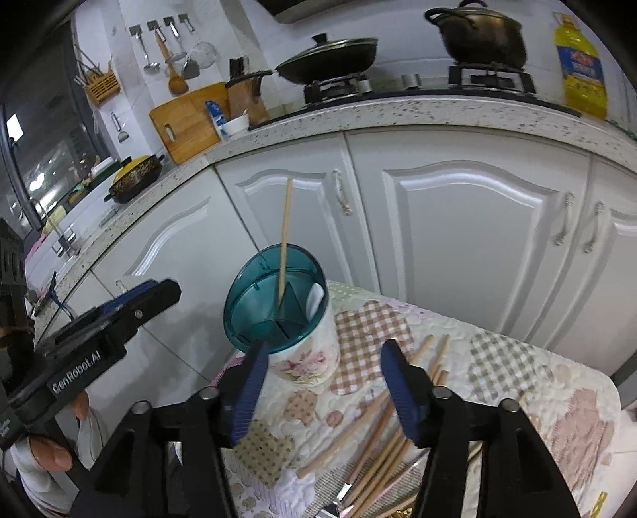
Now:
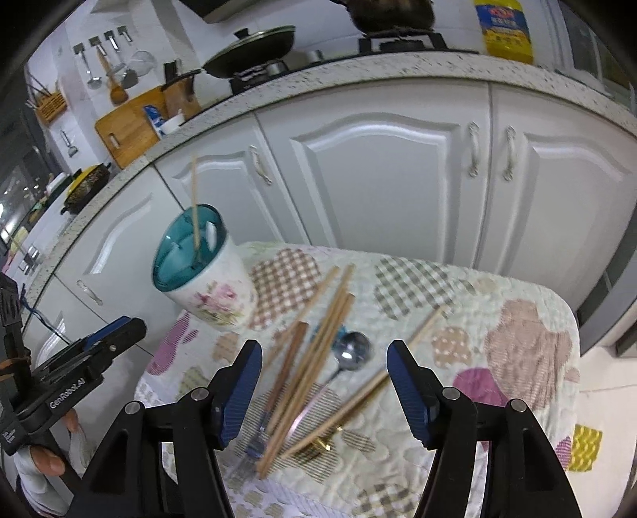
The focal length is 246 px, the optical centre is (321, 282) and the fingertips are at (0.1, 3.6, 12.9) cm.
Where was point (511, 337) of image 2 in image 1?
[573, 425]
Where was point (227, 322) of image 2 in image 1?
[306, 382]
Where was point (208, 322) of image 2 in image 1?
[285, 379]
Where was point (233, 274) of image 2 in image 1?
[328, 340]
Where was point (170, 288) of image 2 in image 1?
[247, 342]
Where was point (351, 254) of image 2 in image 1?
[446, 321]
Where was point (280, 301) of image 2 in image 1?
[367, 364]
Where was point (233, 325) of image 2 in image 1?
[311, 384]
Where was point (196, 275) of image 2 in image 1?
[290, 342]
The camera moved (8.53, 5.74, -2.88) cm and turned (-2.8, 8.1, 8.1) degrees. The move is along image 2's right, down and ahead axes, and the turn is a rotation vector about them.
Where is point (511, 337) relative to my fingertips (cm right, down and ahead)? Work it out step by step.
In image 1: (573, 425)
Lens distortion: too large to triangulate
Depth by eye ≈ 20.3 cm
Right of the camera ≈ 20.8 cm
Down from the camera ≈ 6.0 cm
Offset = (right, down, depth) - fingertips = (20.8, 6.0, 20.3) - (0.1, 3.6, 12.9) = (20.7, 2.4, 7.4) cm
Is that point where the fingertips would close? no
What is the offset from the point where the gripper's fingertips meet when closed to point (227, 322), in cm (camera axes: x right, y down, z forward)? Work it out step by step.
In image 1: (306, 382)
Lens distortion: too large to triangulate
Depth by eye ≈ 31.1 cm
Right of the camera ≈ -12.6 cm
Down from the camera ≈ 5.4 cm
Offset = (right, down, depth) - fingertips = (-12.6, 5.4, 31.1) - (0.1, 3.6, 12.9) = (-12.7, 1.8, 18.2) cm
Is that point where the fingertips would close? no
